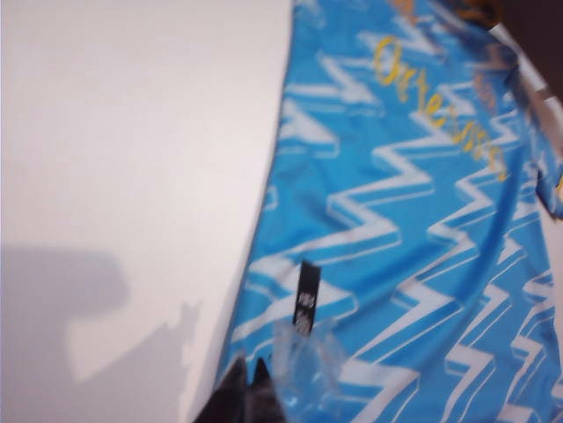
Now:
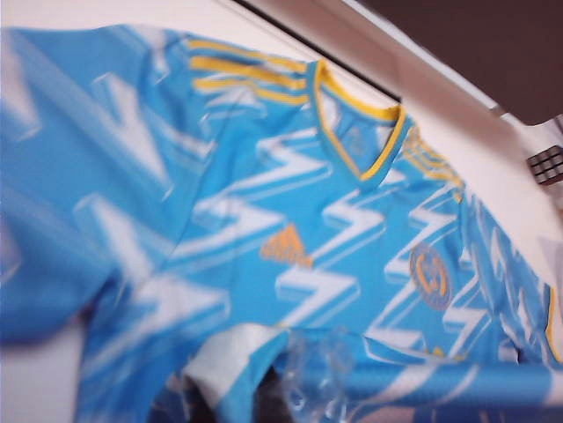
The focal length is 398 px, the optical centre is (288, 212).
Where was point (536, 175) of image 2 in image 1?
out of view
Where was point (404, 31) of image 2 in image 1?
out of view
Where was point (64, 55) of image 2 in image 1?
out of view
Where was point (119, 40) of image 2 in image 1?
out of view
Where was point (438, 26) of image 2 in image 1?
out of view
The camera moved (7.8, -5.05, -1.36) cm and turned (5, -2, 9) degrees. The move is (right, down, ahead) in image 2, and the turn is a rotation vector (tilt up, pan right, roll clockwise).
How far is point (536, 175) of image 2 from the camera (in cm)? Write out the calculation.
In image 1: out of view, so can't triangulate
Depth by eye ≈ 82.7 cm
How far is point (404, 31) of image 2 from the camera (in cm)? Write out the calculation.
In image 1: out of view, so can't triangulate
Depth by eye ≈ 60.9 cm
